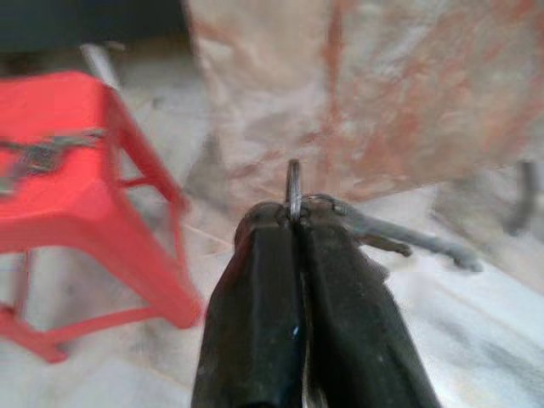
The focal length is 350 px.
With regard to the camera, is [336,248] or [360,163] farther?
[360,163]

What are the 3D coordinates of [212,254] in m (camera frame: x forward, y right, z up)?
(0.826, -0.134, -0.127)

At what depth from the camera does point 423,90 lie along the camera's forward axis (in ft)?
1.428

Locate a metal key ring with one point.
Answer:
[292, 182]

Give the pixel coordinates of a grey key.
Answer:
(416, 240)

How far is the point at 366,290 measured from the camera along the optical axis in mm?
61

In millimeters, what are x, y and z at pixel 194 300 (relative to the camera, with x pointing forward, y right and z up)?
(696, -150, -200)

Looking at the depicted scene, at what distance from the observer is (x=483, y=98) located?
1.571 feet

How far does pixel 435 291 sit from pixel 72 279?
84.4cm

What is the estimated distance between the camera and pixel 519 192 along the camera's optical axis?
2.918 feet

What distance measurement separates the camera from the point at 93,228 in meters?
0.406

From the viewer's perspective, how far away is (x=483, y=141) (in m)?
0.561

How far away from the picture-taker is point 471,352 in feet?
2.240

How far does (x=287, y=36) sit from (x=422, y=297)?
63.9 cm

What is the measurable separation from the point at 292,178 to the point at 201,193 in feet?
2.769

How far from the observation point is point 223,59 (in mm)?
331

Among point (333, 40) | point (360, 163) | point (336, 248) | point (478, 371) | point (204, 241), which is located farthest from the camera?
point (204, 241)

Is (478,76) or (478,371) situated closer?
(478,76)

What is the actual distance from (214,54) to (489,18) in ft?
1.012
